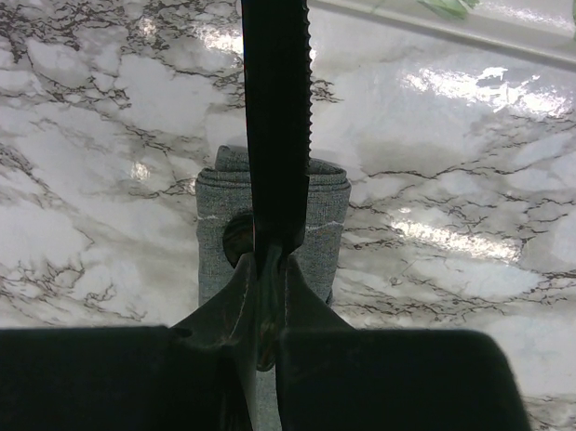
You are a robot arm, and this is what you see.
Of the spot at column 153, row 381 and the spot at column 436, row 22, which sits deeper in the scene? the spot at column 436, row 22
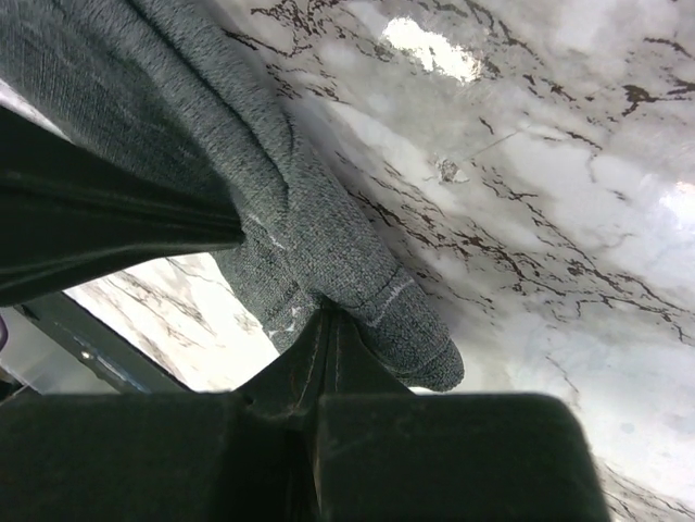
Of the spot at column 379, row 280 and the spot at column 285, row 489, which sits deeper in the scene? the spot at column 379, row 280
